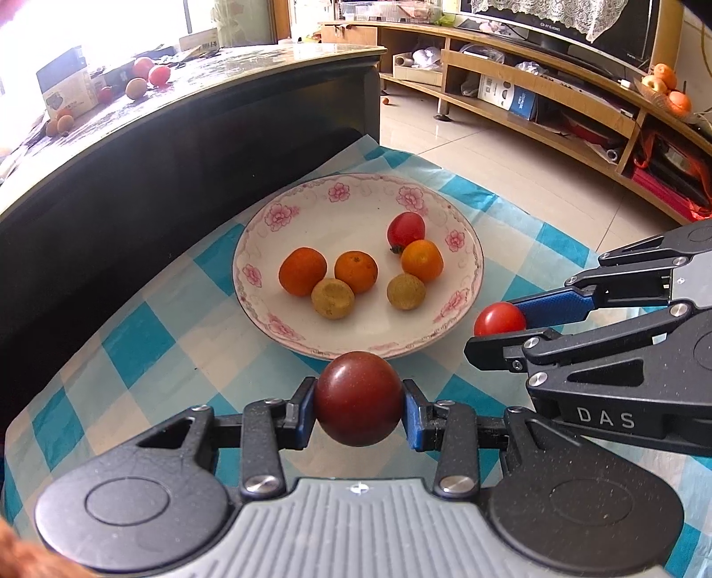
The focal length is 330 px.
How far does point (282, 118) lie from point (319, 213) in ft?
0.332

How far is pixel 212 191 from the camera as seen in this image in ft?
0.859

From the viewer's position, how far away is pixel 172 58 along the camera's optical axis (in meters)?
0.451

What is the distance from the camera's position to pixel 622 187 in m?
0.895

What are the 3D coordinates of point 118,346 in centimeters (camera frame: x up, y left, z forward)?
(-3.1, 19.7, 21.7)

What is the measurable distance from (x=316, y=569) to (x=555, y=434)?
7.3cm

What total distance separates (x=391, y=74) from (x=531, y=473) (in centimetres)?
157.8

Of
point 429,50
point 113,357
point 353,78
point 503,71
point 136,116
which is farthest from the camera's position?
point 429,50

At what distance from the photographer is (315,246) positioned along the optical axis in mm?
266

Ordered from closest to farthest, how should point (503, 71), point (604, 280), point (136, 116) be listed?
point (604, 280)
point (136, 116)
point (503, 71)

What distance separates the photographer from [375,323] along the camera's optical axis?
226mm

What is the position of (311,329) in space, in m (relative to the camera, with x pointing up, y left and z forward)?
(-0.014, 0.032, 0.219)

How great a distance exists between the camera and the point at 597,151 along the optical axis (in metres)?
0.799

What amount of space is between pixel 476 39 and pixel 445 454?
4.026 feet

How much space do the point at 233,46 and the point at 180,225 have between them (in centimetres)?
264.4

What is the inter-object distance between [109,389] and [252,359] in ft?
0.408

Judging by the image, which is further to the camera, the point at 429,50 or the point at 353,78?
the point at 429,50

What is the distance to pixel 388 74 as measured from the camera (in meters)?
1.210

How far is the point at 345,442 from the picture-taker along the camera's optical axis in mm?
126

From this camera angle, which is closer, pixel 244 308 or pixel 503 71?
pixel 244 308

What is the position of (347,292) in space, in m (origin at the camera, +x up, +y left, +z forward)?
(0.010, 0.008, 0.217)

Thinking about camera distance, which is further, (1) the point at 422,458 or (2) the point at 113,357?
(2) the point at 113,357

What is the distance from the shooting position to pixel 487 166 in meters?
0.910
